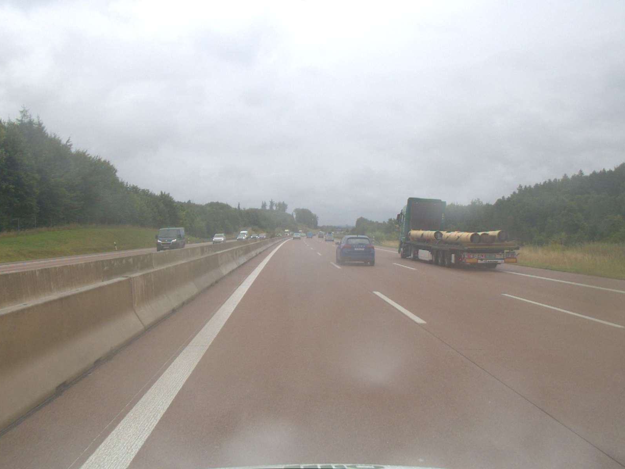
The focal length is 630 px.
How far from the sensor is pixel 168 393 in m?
6.02

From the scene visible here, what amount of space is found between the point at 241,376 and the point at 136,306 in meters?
3.45

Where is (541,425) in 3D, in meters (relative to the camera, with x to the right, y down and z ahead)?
(1.89, 1.50, 5.24)

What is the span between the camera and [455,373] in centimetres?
718

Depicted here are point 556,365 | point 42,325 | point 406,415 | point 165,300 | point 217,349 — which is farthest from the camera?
point 165,300

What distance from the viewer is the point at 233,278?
21.4 metres

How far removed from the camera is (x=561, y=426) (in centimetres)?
523

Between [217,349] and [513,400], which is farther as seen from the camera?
[217,349]

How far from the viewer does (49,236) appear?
7587 centimetres

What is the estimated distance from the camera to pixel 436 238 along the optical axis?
34256 mm

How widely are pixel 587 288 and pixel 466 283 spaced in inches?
142

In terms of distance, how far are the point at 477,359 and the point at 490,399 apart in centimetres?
195

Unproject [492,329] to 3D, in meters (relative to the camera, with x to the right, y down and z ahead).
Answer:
(2.99, 1.50, 10.52)

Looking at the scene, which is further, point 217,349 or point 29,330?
point 217,349

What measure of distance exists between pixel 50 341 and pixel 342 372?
3070mm

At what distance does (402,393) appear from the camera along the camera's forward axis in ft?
20.2

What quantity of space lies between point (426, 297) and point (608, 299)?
4587 millimetres

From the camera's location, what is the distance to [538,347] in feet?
29.3

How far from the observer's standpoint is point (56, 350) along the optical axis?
6.14 metres

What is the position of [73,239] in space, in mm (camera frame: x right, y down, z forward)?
(-29956, 589, 78468)

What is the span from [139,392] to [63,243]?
7312cm

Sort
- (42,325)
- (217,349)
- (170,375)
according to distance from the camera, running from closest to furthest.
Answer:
(42,325) → (170,375) → (217,349)

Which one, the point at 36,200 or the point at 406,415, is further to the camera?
the point at 36,200
